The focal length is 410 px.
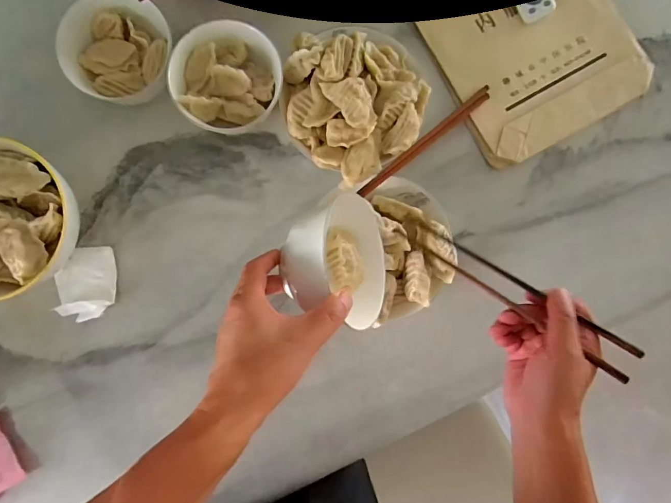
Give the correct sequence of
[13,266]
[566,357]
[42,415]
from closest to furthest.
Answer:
[566,357] → [13,266] → [42,415]

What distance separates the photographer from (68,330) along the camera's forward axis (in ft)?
1.62

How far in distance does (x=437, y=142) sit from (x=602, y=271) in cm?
28.9

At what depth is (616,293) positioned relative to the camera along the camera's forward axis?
22.41 inches

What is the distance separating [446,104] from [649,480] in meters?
1.51

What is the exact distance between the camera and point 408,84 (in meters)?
0.48

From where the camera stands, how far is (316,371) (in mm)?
525

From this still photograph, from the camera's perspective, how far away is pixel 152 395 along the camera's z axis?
497 millimetres

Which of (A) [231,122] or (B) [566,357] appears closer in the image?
(B) [566,357]

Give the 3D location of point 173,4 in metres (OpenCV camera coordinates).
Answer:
(-0.219, -0.334, 0.542)

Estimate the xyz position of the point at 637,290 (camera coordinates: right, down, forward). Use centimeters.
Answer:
(40.7, 5.2, 56.5)

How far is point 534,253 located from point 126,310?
536mm

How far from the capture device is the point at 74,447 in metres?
0.49

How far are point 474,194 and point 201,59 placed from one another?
37.4 centimetres

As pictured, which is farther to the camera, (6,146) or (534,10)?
(534,10)

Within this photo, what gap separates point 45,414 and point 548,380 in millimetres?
578

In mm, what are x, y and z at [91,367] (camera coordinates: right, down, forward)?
(-314, 149, 512)

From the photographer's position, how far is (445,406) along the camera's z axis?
530 millimetres

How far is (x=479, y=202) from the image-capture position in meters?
0.54

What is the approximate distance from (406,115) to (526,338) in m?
0.28

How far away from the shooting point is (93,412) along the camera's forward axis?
1.651 ft

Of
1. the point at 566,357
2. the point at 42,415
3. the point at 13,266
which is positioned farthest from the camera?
the point at 42,415

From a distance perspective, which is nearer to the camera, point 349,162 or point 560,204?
point 349,162
